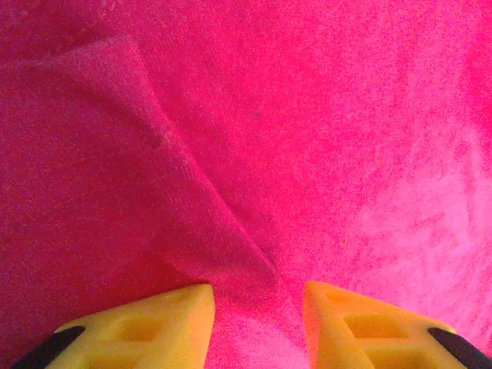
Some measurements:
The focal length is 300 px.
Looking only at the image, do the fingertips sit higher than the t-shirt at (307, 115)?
no
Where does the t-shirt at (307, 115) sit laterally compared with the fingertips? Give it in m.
0.016 meters right
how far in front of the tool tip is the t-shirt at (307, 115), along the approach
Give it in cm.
about 2.4 centimeters
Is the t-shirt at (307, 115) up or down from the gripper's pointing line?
up
